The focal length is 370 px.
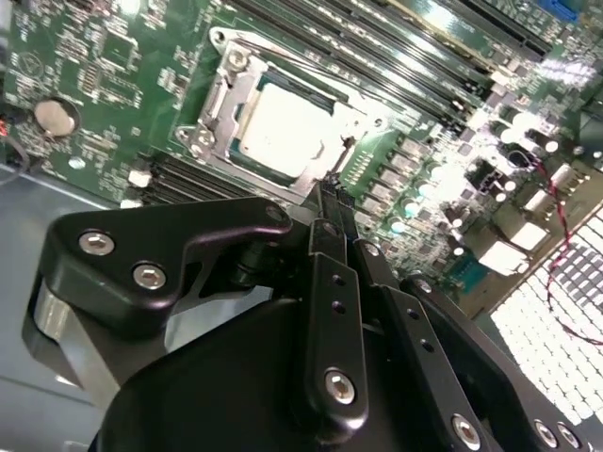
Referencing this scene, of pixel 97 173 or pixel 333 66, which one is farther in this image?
pixel 97 173

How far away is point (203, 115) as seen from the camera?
0.20m

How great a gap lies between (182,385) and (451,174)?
204 mm

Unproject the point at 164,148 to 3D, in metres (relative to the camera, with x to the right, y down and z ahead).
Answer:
(-0.079, -0.044, 0.217)

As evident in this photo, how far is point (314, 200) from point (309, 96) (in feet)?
0.24

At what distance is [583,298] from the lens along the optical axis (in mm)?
183

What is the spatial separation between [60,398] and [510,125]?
246 millimetres

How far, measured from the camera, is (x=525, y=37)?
0.18 metres

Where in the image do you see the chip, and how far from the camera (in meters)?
[284, 122], 0.200 meters

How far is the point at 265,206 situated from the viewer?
0.379 ft

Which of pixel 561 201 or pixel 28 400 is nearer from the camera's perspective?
pixel 28 400

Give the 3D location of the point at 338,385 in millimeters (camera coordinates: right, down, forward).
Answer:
(7, 29, 65)

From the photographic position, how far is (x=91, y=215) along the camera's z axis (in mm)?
76

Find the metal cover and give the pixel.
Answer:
[219, 100]

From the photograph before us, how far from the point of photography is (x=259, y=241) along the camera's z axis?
107 millimetres

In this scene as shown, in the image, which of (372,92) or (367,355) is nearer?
(367,355)

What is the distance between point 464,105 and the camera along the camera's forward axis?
0.19 metres

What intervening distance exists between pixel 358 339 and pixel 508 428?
4.1 centimetres

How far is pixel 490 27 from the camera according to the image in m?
0.18
